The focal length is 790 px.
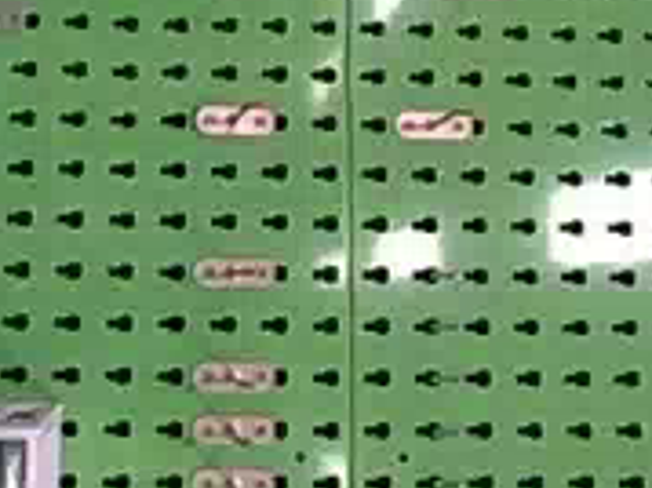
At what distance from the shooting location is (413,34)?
82.2 centimetres

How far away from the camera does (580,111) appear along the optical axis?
33.52 inches

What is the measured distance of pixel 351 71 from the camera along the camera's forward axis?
31.67 inches

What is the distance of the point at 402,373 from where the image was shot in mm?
791

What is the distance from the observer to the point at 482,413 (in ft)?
2.64

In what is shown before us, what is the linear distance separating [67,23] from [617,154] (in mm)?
573

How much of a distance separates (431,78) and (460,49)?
41mm

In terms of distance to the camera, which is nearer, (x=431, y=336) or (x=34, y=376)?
(x=34, y=376)

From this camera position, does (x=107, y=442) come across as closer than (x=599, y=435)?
Yes

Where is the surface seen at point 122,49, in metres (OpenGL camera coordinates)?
(-0.203, 0.195, -0.756)

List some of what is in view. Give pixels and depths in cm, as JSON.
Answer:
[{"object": "pegboard", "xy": [540, 315], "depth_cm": 82.5}]

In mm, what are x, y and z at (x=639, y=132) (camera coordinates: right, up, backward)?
(311, 114, -862)

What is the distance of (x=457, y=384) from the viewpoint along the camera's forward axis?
31.58 inches

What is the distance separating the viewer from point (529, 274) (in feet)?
2.74

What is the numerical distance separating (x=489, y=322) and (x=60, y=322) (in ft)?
1.38

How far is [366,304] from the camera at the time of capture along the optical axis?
0.79 m

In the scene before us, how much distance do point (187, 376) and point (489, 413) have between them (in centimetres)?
29.4

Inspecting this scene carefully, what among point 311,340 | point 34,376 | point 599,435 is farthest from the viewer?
point 599,435
